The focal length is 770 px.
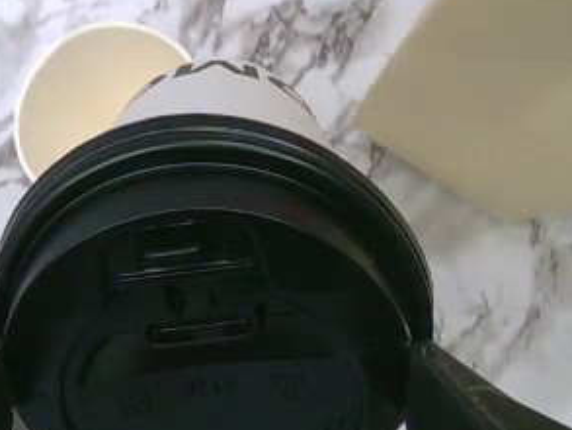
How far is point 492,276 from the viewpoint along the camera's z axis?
45.7 cm

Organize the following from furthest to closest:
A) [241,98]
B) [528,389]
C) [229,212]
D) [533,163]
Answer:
[528,389] > [533,163] > [241,98] > [229,212]

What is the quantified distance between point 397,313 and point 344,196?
0.023 metres

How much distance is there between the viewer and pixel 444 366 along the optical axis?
129 millimetres

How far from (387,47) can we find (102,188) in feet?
1.272

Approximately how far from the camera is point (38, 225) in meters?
0.135

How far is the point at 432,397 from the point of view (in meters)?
0.125

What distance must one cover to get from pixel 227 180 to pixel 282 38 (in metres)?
0.390

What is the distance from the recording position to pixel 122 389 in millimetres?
141

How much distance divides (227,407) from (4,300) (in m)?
0.046

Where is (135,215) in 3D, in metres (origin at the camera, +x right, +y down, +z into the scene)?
(-0.025, 0.000, 0.125)

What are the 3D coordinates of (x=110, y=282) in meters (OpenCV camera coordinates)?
(-0.030, 0.012, 0.130)

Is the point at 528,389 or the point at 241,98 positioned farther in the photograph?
the point at 528,389

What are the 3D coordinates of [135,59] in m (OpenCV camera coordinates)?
(-0.069, -0.070, 0.350)

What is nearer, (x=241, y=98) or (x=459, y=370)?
(x=459, y=370)

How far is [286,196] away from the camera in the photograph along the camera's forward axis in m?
0.133

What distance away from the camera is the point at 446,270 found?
1.512 feet

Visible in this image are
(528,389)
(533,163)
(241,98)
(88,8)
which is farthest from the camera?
(88,8)

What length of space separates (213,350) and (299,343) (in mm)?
16

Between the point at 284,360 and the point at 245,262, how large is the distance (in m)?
0.022

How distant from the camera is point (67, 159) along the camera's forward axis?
0.453ft

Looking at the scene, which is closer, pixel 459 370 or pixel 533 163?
pixel 459 370

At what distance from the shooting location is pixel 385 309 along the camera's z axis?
0.449ft
